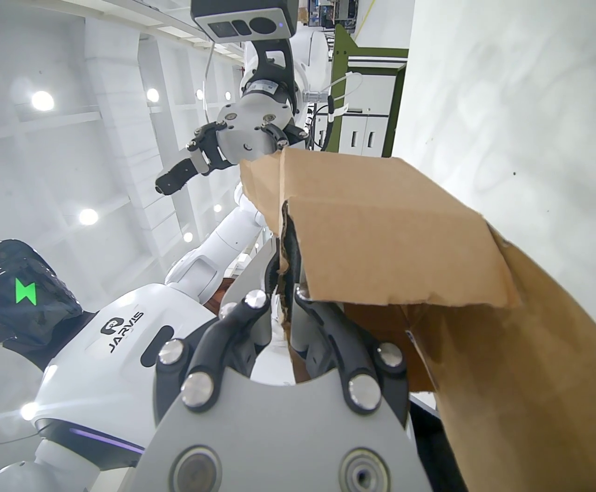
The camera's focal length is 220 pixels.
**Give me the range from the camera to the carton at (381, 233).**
7.0 centimetres.

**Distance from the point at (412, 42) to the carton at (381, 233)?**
56.0 centimetres.

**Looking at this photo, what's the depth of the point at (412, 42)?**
41.7 centimetres.

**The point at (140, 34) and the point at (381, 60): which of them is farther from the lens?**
The point at (140, 34).

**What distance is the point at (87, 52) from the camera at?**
290.5 centimetres.

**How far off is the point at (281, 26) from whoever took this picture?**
13.4 centimetres.

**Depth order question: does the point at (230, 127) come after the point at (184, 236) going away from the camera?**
No.

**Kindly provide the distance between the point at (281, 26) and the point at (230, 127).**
8.5 centimetres.

